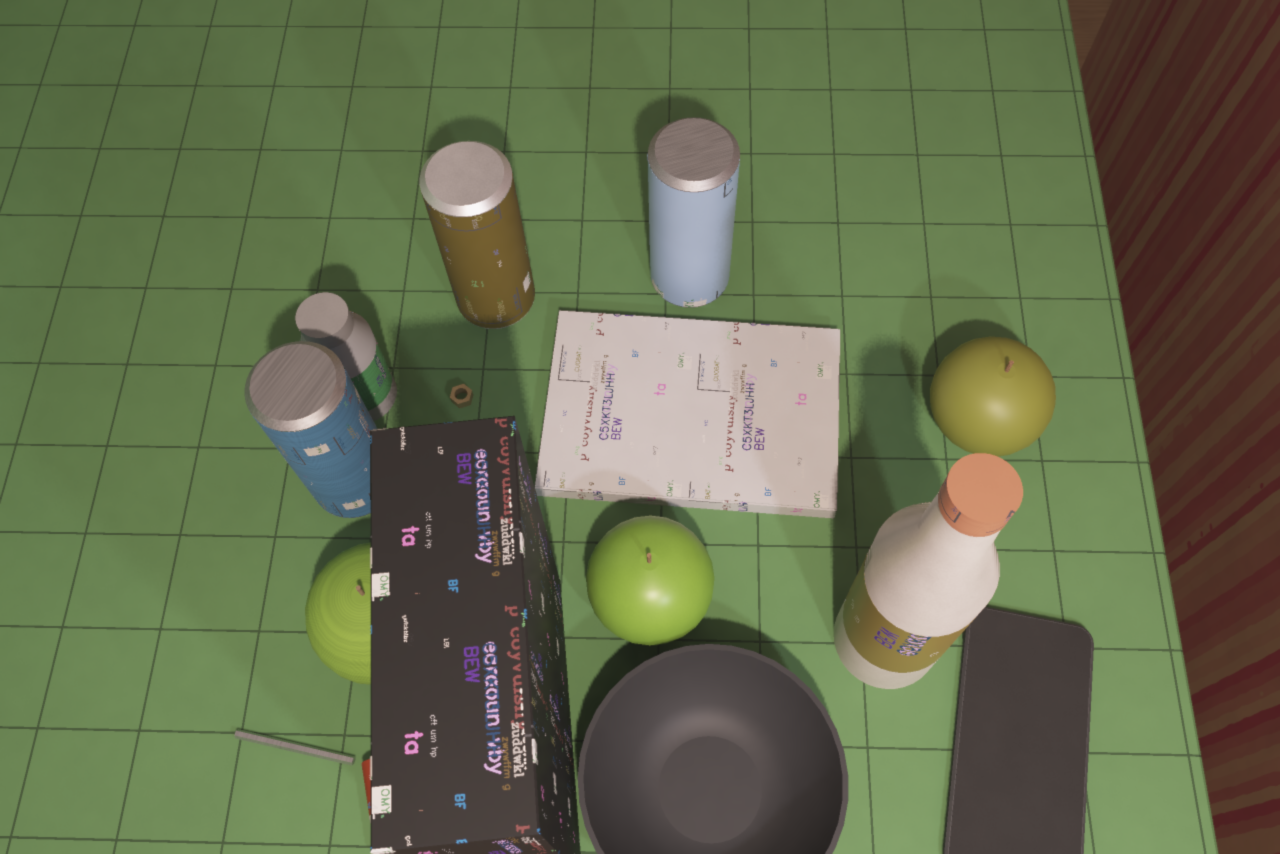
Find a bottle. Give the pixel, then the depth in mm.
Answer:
(351, 347), 666 mm

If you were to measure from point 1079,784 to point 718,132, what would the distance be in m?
0.41

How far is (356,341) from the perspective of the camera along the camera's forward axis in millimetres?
668

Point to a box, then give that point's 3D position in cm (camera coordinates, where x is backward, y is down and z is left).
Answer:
(465, 649), at (-43.6, 8.5, 6.6)

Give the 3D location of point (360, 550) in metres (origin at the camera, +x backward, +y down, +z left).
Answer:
(-0.631, 0.068, 0.154)

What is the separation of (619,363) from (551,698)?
268 mm

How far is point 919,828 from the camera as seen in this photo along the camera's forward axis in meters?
0.62

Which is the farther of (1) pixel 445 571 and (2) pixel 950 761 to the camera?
(2) pixel 950 761

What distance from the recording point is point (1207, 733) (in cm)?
105.6

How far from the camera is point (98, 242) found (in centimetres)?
79.8

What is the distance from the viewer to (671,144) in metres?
0.66

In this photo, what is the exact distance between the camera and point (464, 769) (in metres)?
0.42

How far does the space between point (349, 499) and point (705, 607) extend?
0.719ft

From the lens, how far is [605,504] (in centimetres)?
70.7

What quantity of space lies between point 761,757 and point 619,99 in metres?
0.48

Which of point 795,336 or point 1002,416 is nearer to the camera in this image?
point 1002,416

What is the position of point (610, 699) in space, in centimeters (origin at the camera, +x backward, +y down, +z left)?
(-61.0, 14.5, 1.6)

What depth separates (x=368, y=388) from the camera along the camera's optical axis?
70.0 cm

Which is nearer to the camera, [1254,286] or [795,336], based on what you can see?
[795,336]
